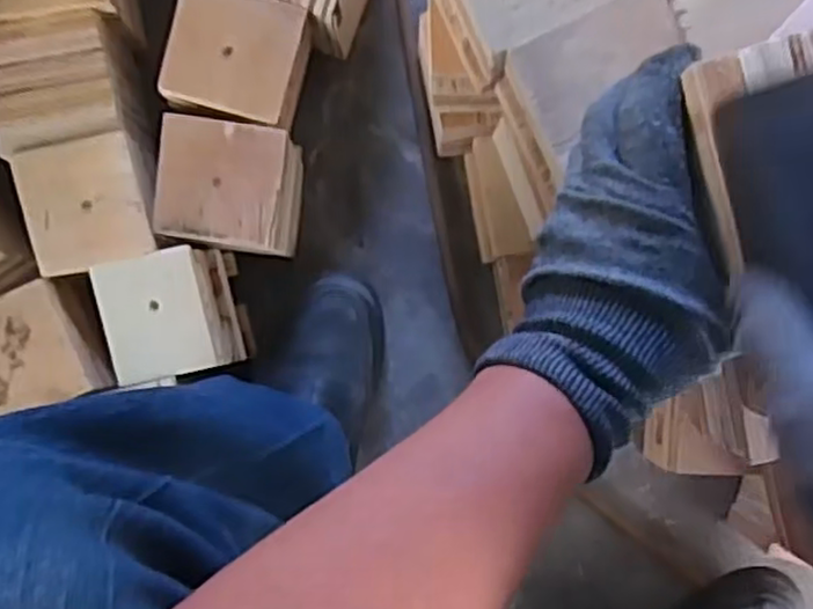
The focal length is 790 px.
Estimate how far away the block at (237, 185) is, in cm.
61.8
